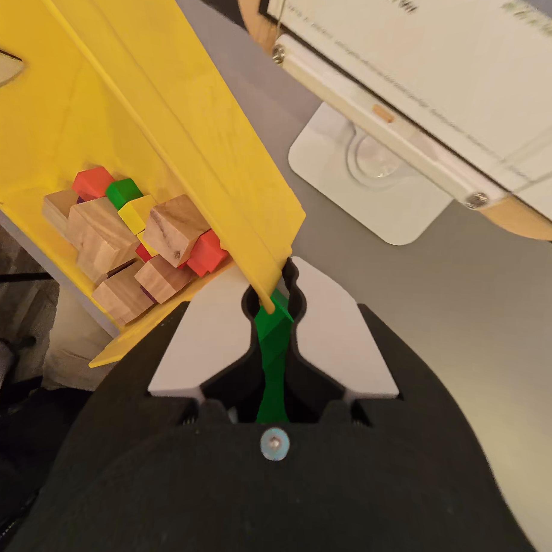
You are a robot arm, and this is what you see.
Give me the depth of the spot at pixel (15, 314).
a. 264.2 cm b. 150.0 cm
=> b.
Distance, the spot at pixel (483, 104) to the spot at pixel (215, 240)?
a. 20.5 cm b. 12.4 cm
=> a.
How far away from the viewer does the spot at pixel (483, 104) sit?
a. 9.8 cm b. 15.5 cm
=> b.
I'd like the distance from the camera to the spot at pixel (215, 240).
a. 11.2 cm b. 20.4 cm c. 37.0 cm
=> b.
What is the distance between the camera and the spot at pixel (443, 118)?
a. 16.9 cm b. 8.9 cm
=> a.
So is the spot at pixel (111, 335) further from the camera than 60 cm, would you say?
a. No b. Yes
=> a.
